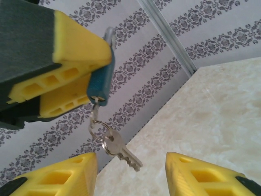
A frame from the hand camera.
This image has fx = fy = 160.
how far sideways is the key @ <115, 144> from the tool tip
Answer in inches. Left 0.4 inches
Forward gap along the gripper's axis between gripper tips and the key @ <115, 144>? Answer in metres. 0.019 metres
